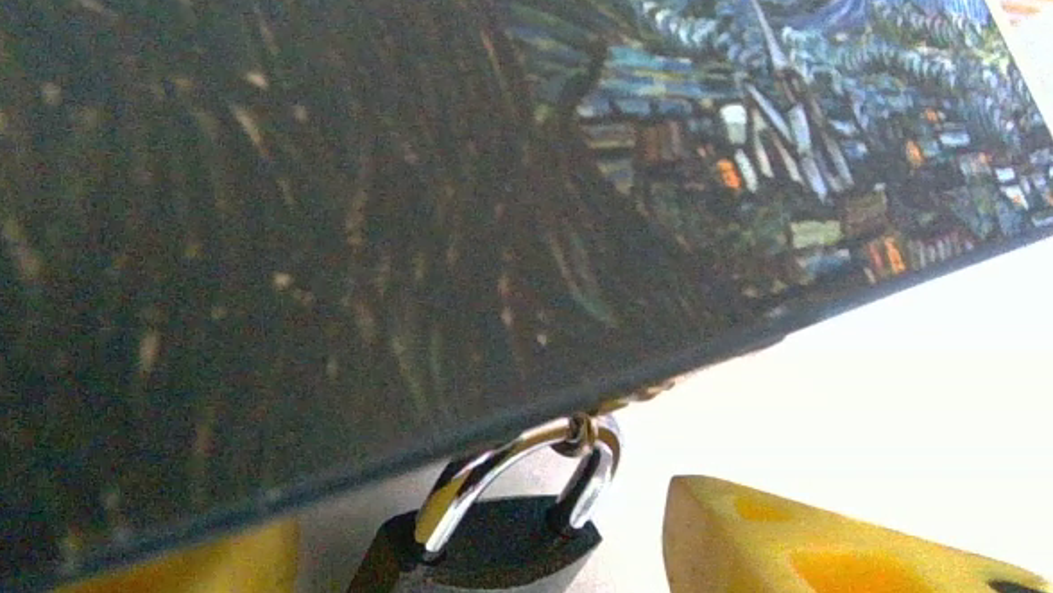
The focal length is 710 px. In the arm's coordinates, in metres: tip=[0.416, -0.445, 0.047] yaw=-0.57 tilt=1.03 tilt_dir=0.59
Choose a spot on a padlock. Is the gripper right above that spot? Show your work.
Padlock: pixel (457, 581)
Going straight down, the gripper lands at: (479, 517)
Error right in the picture ≈ -0.005 m
Error up in the picture ≈ -0.007 m
Picture right, in the arm's axes = (cos(yaw), sin(yaw)) = (cos(-0.57), sin(-0.57)) = (0.842, -0.540)
Picture up, in the arm's axes = (-sin(yaw), cos(yaw)) = (0.540, 0.842)
Move = error right * picture right + error up * picture up = -0.005 * (0.842, -0.540) + (-0.007) * (0.540, 0.842) = (-0.008, -0.003) m
Goal = tip + move = (0.416, -0.445) + (-0.008, -0.003) = (0.408, -0.448) m
Distance to move = sqrt((-0.008)^2 + (-0.003)^2) = 0.009 m
Lined up (within 0.02 m)? 0.009 < 0.02, so yes
